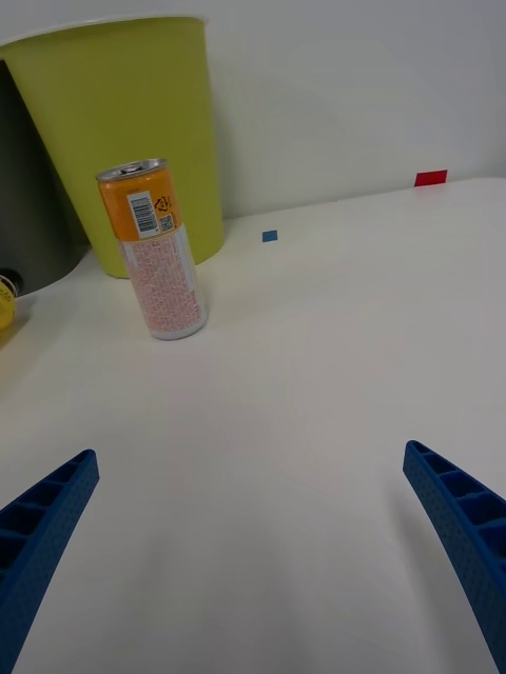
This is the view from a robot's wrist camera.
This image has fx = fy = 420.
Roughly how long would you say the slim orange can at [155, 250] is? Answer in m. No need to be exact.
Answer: around 0.14 m
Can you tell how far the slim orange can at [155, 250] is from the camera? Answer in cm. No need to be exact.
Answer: around 30 cm
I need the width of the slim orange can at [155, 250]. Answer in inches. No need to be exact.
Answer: around 2 in
